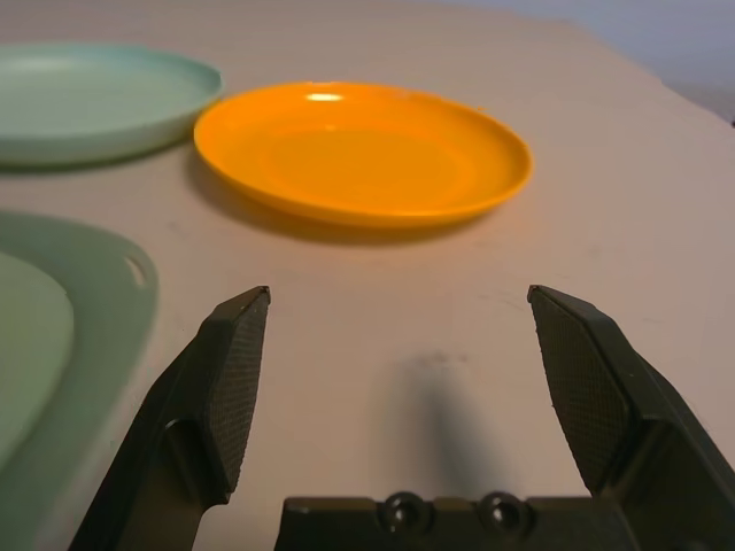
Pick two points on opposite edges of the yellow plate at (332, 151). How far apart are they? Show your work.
Actual span ≈ 17.9 cm
Endpoints: (196, 139), (531, 170)
Span in pixels = √((531 − 196)² + (170 − 139)²) = 336 px
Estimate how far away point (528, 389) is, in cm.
15.7
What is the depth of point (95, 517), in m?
0.06
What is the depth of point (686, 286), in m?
0.21
